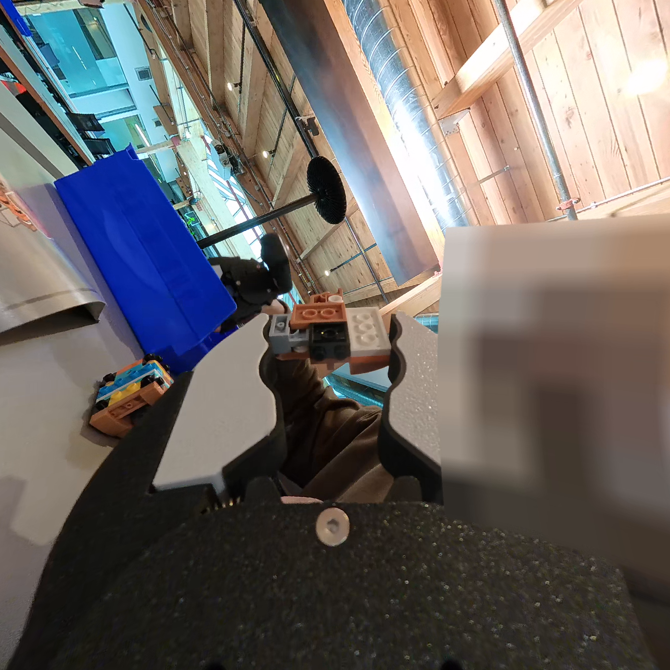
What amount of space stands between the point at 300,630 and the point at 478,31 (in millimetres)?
3115

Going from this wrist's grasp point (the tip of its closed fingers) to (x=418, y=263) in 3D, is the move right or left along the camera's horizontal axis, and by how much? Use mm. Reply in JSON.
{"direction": "right", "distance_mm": 765}

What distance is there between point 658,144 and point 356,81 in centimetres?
208.0

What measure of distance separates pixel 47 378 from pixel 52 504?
0.06m

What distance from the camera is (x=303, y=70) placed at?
2.18 meters

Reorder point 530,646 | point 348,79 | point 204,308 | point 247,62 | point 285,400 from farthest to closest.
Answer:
1. point 247,62
2. point 348,79
3. point 285,400
4. point 204,308
5. point 530,646

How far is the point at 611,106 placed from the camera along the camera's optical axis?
1.67 m

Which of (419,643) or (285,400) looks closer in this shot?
(419,643)

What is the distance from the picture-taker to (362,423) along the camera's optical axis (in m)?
0.45

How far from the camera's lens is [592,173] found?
1887 millimetres

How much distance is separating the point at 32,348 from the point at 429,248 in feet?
9.21

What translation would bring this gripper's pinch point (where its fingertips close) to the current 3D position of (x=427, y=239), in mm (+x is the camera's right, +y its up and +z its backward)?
(861, 877, -2467)

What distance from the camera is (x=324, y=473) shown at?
388 millimetres

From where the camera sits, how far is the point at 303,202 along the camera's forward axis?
1.76 metres

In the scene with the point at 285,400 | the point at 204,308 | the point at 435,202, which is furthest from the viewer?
the point at 435,202

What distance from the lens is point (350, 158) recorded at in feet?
7.62

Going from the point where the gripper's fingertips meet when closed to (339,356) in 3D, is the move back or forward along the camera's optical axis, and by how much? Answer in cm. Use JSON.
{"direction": "back", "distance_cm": 3.1}

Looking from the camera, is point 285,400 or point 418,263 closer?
point 285,400

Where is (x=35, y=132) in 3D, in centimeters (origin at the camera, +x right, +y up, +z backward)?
(-45.0, 30.5, -42.2)

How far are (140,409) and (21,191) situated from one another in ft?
0.77

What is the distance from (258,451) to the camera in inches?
2.65

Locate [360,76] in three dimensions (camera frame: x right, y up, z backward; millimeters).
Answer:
(205, 2095, -2279)

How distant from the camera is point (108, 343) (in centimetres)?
22.0

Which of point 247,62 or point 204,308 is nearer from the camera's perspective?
point 204,308

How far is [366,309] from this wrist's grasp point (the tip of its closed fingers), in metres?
0.02

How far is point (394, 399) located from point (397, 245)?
2614 mm

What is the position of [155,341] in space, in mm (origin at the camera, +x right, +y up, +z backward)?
(-185, -6, -289)
